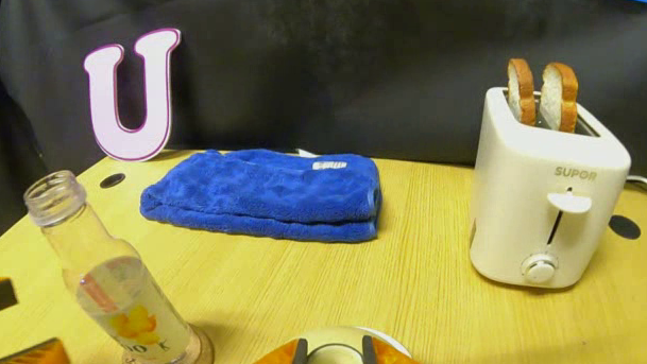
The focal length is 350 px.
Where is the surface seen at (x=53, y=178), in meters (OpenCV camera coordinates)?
(-0.157, -0.005, 0.153)

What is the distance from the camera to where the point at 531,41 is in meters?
0.377

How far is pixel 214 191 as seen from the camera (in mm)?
460

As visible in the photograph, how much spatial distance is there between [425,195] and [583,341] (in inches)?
12.03

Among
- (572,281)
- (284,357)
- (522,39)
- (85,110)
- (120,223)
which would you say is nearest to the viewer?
(284,357)

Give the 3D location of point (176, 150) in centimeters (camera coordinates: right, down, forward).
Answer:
(-32.1, -8.2, 69.7)

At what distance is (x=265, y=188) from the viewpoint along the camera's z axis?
0.455m

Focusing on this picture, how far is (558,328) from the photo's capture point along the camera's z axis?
0.758 feet

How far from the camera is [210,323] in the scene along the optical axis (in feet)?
0.953

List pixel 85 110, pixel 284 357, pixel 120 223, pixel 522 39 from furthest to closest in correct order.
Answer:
1. pixel 85 110
2. pixel 120 223
3. pixel 522 39
4. pixel 284 357

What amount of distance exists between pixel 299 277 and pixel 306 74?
364 mm

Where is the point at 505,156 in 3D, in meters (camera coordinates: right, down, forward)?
(0.146, -0.025, 0.248)

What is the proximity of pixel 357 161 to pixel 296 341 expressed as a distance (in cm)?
40.3

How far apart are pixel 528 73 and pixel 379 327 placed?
30.6 centimetres

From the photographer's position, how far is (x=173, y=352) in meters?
0.218

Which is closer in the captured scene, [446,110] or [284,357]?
[284,357]

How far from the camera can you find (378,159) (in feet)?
1.900

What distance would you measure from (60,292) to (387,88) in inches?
22.80

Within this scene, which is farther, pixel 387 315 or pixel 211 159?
pixel 211 159

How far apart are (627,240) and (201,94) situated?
747 mm

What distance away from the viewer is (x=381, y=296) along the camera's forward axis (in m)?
0.306

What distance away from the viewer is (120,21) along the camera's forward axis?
1.599 feet

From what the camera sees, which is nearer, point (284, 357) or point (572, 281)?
point (284, 357)
